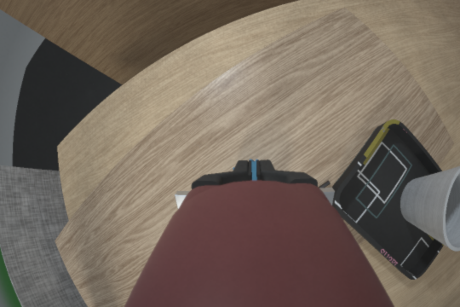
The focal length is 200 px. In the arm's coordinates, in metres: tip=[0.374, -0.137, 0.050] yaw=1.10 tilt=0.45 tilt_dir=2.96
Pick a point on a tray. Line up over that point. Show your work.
Tray: at (384, 194)
Going straight down, the gripper lands at: (257, 174)
Gap right in the image: about 0.130 m
Gap up in the image: about -0.027 m
Image right, in the arm's axes = (cos(yaw), sin(yaw)) = (cos(1.10), sin(1.10)) = (0.454, 0.891)
Image up, in the arm's axes = (-sin(yaw), cos(yaw)) = (-0.891, 0.454)
Move = gap right * image right + gap up * image up = 0.130 * (0.454, 0.891) + (-0.027) * (-0.891, 0.454) = (0.083, 0.104) m
Target = tip + move = (0.374, -0.137) + (0.083, 0.104) = (0.457, -0.033) m
Length of the move = sqrt(0.083^2 + 0.104^2) = 0.133 m
Lined up already (within 0.02 m)? 0.133 >= 0.02, so no
